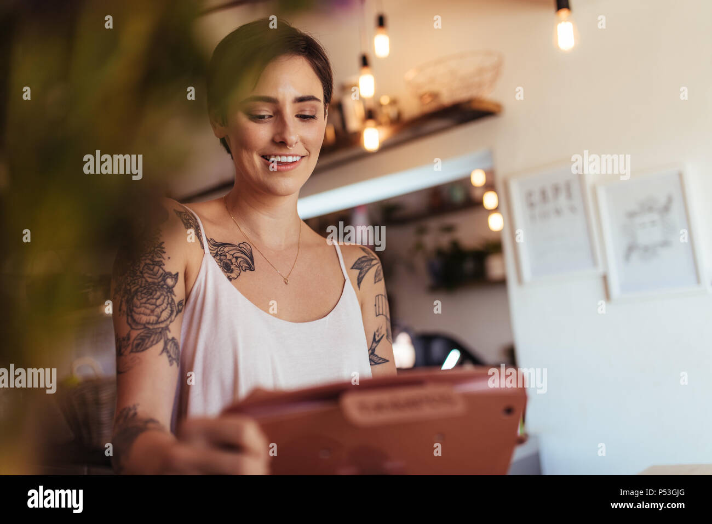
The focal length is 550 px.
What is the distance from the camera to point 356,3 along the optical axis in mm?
344

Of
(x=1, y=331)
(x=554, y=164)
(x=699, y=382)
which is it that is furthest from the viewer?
(x=554, y=164)

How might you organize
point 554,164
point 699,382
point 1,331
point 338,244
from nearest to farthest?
point 1,331 → point 338,244 → point 699,382 → point 554,164

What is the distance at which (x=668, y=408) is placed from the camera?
200 centimetres

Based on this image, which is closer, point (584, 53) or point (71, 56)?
point (71, 56)

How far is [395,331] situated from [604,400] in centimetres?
134

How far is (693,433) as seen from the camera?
6.39 ft

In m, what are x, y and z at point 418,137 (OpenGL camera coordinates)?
(0.32, 0.63, -2.80)

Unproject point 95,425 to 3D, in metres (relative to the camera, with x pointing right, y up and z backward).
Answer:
(-0.74, -0.46, -1.57)

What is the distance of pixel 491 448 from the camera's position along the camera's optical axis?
0.41 metres

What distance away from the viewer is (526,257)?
239cm

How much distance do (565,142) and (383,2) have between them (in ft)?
4.12

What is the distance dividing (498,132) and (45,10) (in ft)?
8.02

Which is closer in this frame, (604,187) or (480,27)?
(604,187)

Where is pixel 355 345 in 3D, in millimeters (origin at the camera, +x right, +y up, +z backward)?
(0, -132, -878)

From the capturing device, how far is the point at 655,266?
6.70 ft

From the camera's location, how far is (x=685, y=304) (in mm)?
1981

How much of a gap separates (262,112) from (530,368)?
192 centimetres

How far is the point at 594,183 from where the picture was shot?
2.19 metres

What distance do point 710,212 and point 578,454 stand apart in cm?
104

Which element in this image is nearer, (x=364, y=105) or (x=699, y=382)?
(x=699, y=382)

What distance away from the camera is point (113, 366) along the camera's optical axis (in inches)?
90.9
